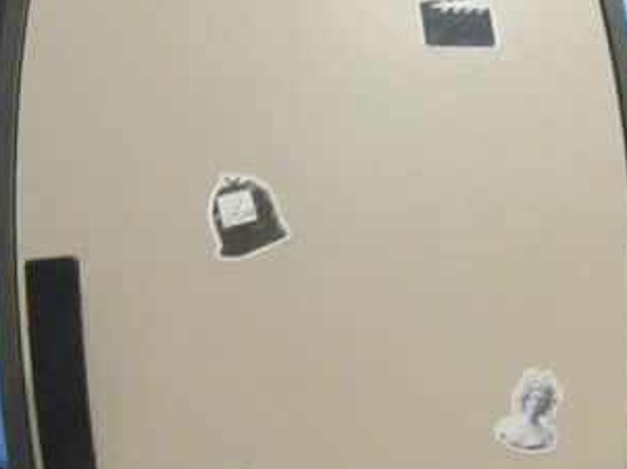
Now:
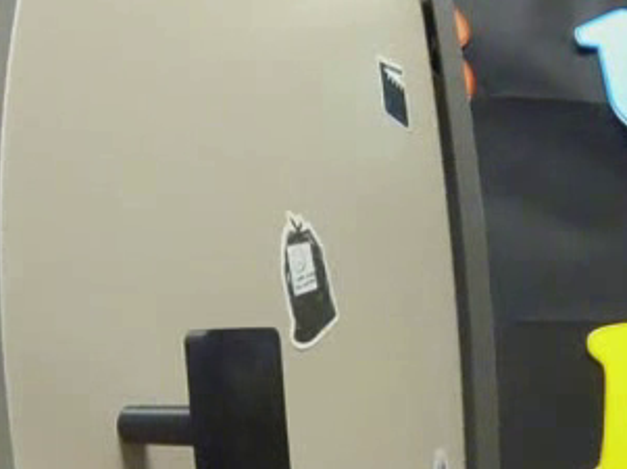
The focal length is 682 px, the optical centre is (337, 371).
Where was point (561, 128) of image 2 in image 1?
hidden
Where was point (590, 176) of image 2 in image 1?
hidden
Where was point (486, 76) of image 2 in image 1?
hidden
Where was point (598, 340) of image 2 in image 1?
hidden
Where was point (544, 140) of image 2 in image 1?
hidden
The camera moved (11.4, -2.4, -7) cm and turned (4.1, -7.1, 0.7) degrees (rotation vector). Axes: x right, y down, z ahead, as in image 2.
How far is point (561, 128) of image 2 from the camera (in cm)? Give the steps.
Match in image 1: hidden, so can't triangulate
Depth by eye ≈ 93.4 cm
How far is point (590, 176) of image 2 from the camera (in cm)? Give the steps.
Match in image 1: hidden, so can't triangulate
Depth by eye ≈ 93.4 cm
